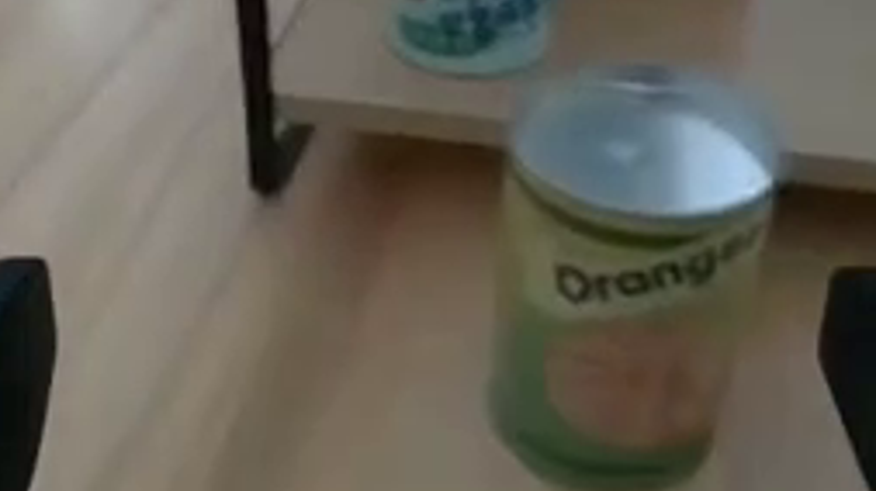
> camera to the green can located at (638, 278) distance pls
10.4 in or so.
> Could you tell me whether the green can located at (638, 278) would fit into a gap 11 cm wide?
yes
